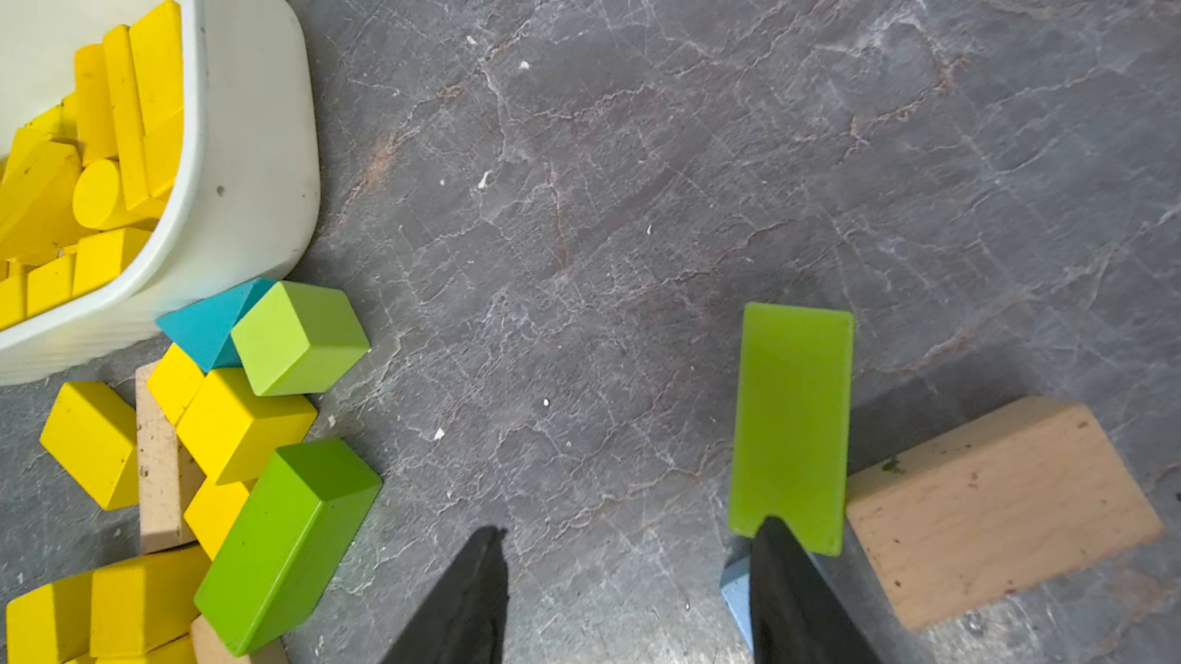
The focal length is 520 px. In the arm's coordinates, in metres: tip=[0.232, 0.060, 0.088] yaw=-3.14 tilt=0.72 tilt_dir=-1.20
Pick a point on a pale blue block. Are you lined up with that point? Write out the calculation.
Pale blue block: at (733, 594)
Spot straight below the gripper: (699, 485)
Error right in the picture ≈ 0.011 m
Error up in the picture ≈ -0.025 m
Picture right, in the arm's axes = (cos(yaw), sin(yaw)) = (cos(-3.14), sin(-3.14)) = (-1.000, -0.002)
Picture up, in the arm's axes = (-sin(yaw), cos(yaw)) = (0.002, -1.000)
Move = error right * picture right + error up * picture up = 0.011 * (-1.000, -0.002) + (-0.025) * (0.002, -1.000) = (-0.011, 0.025) m
New position = tip + move = (0.232, 0.060) + (-0.011, 0.025) = (0.221, 0.085) m
Length of the move = sqrt((-0.011)^2 + 0.025^2) = 0.027 m
Lined up (within 0.02 m)? 0.027 >= 0.02, so no
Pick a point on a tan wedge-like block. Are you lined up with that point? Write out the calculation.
Tan wedge-like block: at (999, 513)
Spot straight below the gripper: (699, 485)
Error right in the picture ≈ 0.076 m
Error up in the picture ≈ 0.003 m
Picture right, in the arm's axes = (cos(yaw), sin(yaw)) = (cos(-3.14), sin(-3.14)) = (-1.000, -0.002)
Picture up, in the arm's axes = (-sin(yaw), cos(yaw)) = (0.002, -1.000)
Move = error right * picture right + error up * picture up = 0.076 * (-1.000, -0.002) + 0.003 * (0.002, -1.000) = (-0.076, -0.003) m
New position = tip + move = (0.232, 0.060) + (-0.076, -0.003) = (0.156, 0.057) m
Length of the move = sqrt((-0.076)^2 + (-0.003)^2) = 0.076 m
Lined up (within 0.02 m)? 0.076 >= 0.02, so no
